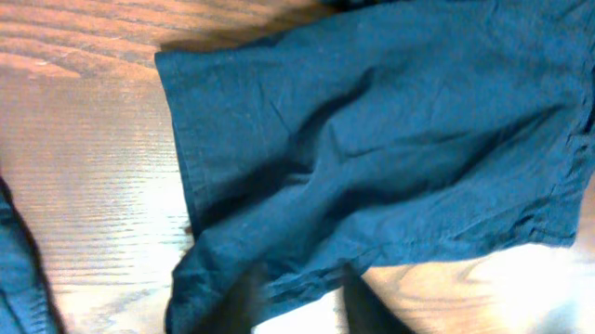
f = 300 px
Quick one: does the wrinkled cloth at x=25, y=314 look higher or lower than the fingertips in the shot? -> lower
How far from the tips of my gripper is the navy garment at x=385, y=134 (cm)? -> 20.2
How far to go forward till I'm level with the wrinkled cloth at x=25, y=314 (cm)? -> 9.0
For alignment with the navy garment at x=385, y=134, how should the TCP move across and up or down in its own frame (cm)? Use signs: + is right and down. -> [7.7, 2.1]
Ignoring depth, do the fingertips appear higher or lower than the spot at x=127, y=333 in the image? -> higher
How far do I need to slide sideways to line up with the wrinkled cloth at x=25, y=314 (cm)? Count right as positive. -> -21.6
